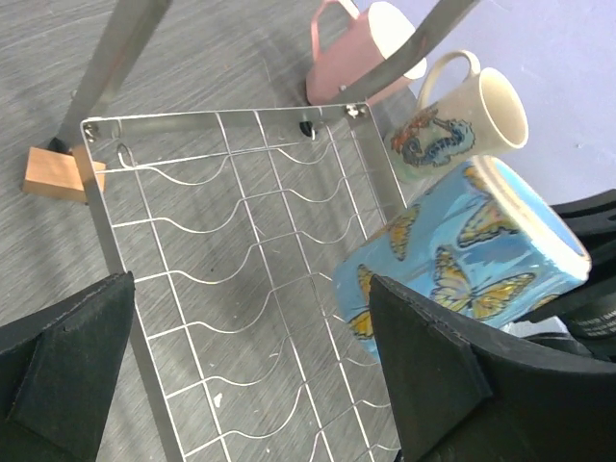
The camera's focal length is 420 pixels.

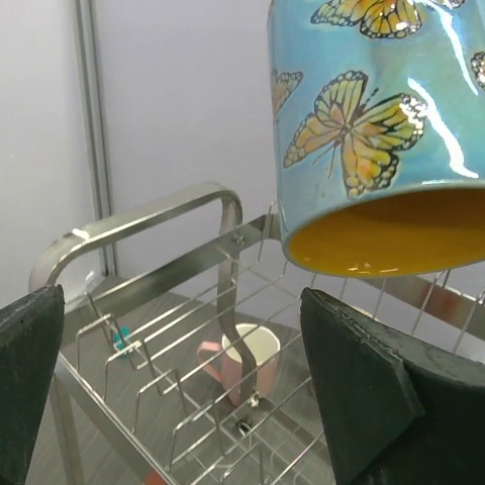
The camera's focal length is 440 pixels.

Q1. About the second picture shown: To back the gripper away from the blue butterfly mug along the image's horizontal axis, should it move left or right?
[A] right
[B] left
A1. [B]

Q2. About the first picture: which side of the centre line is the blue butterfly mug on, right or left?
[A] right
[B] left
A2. [A]

